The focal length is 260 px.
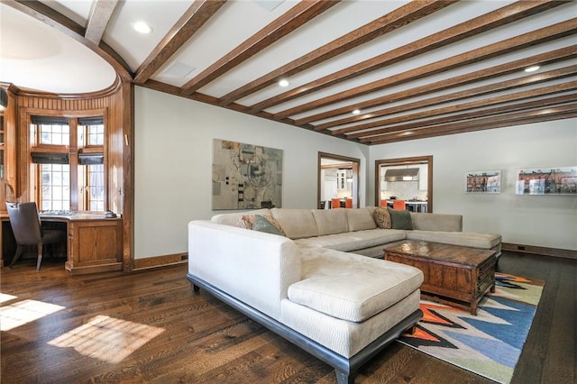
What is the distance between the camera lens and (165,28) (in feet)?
8.25

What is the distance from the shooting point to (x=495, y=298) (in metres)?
2.79

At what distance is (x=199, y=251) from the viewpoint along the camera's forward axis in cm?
275

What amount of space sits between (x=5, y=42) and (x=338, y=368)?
14.8 ft

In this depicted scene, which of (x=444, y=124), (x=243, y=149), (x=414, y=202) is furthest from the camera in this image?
(x=414, y=202)

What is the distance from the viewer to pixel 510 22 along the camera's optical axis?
2.21 m

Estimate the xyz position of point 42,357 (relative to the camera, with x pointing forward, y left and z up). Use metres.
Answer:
(1.70, 1.59, -1.07)

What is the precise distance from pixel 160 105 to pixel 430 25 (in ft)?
11.4

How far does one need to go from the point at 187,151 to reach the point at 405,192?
30.6ft

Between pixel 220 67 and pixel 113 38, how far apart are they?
1.07 metres

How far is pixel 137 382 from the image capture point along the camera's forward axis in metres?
1.49

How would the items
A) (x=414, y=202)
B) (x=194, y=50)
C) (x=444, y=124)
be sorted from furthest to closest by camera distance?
1. (x=414, y=202)
2. (x=444, y=124)
3. (x=194, y=50)

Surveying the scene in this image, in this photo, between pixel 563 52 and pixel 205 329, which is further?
pixel 563 52

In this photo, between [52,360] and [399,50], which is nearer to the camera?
[52,360]

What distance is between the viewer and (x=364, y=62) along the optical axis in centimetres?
304

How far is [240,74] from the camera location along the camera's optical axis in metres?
3.44

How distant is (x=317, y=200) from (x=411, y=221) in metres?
2.02

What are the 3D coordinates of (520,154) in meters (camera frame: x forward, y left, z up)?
(5.24, -4.61, 0.74)

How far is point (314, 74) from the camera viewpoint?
3.40 metres

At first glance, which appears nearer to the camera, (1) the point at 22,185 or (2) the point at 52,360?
(2) the point at 52,360

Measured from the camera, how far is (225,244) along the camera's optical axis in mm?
2299

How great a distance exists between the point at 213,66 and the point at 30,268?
373cm

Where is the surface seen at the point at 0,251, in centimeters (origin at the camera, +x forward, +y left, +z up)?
(350, 382, -78)
